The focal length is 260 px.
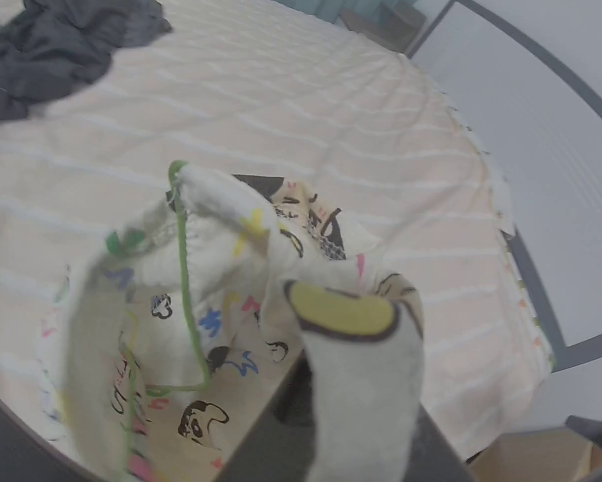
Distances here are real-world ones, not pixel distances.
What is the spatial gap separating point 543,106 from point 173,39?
1038mm

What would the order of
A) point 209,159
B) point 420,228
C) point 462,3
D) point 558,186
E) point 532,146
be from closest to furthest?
point 209,159 → point 420,228 → point 558,186 → point 532,146 → point 462,3

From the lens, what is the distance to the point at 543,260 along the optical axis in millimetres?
531

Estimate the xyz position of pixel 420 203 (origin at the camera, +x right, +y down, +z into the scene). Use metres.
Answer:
(0.223, -0.066, 0.443)

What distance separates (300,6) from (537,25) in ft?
3.835

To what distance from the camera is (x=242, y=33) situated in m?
0.554

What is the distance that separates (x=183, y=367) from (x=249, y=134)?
13.33 inches

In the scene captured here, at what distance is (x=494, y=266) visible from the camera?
0.457 metres

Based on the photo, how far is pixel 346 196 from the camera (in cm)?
41.4

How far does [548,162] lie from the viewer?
0.505m

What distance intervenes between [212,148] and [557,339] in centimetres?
89.1

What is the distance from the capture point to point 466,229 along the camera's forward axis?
1.500 feet

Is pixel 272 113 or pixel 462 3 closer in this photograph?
pixel 272 113

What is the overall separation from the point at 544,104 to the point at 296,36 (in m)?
0.834

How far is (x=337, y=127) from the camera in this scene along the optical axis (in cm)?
49.1

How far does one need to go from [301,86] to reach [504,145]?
680 mm

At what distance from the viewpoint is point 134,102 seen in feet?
1.089

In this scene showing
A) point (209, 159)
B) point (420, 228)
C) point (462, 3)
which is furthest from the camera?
point (462, 3)

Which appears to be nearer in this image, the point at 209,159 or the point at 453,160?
the point at 209,159

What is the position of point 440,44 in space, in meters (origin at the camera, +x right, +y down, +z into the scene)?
(0.623, -0.885, 0.838)

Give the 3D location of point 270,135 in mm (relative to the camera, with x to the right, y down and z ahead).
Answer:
(-56, -176, 410)

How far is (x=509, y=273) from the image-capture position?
0.542 metres

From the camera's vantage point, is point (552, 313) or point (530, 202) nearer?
point (552, 313)
